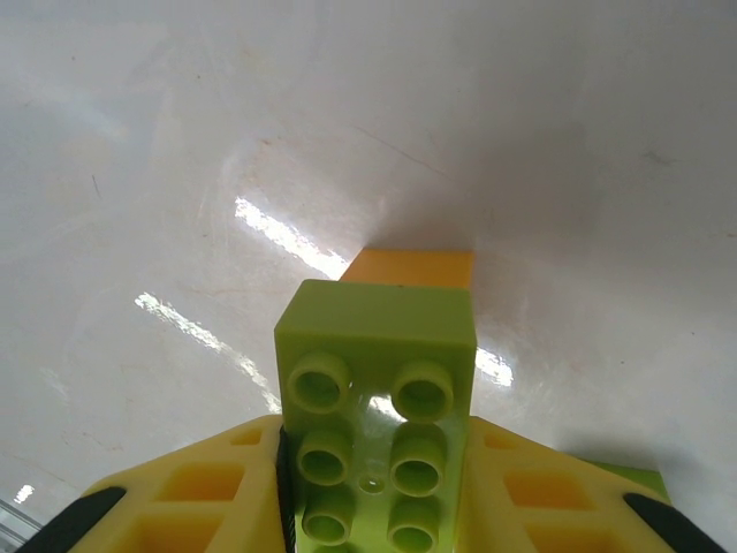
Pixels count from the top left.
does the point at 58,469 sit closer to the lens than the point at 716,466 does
no
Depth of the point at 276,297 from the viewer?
approximately 5.7 inches
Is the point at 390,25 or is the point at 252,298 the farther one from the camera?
the point at 252,298
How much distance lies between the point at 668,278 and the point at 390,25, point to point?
approximately 3.6 inches
